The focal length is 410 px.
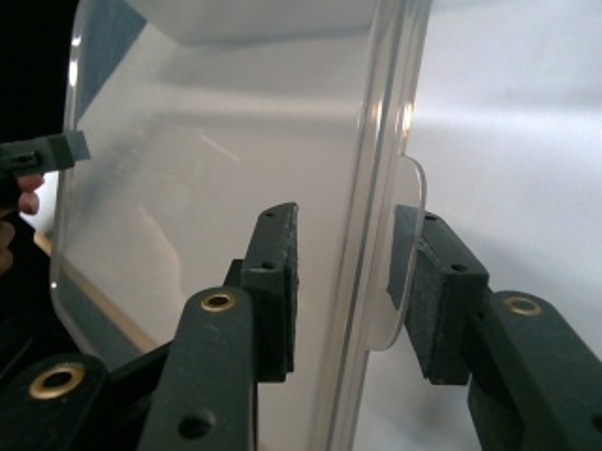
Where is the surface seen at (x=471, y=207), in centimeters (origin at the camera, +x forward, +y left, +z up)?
(12.7, -5.3, 0.6)

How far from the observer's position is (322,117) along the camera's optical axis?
203 millimetres

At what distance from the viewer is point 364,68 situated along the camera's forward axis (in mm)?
193

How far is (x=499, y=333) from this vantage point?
0.212ft

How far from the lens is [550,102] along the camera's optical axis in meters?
0.125

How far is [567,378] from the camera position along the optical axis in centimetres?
5.3

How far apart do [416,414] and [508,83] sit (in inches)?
4.42

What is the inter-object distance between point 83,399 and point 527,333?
0.065 m

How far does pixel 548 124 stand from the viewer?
0.122 meters

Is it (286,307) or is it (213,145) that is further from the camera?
(213,145)

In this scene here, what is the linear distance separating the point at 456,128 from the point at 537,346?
3.98 inches

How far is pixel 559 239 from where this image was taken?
10.6 cm

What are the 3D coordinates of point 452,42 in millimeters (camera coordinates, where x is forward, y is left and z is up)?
(164, -62, 75)

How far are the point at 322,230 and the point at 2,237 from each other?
263mm

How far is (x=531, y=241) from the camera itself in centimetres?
11.0

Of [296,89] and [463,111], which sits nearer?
[463,111]

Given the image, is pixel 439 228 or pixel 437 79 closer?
pixel 439 228

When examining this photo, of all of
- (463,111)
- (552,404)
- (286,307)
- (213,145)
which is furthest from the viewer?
(213,145)

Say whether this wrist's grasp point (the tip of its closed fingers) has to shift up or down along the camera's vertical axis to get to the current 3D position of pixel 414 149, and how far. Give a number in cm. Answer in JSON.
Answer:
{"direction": "up", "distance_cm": 3.5}

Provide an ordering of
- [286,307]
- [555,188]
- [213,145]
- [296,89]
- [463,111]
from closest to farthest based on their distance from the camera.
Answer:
[286,307] < [555,188] < [463,111] < [296,89] < [213,145]

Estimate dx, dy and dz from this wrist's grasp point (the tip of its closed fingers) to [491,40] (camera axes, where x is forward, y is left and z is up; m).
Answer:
(0.039, -0.060, 0.077)

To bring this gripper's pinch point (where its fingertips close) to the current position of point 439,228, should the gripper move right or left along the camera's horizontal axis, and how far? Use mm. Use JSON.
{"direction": "right", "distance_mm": 19}

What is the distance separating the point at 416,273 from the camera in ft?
0.292

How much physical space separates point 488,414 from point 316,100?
0.174 metres

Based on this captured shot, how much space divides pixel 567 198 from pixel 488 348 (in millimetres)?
65

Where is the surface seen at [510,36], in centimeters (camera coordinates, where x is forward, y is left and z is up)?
(14.7, -7.7, 6.9)

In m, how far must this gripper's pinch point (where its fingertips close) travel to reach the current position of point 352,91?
0.109
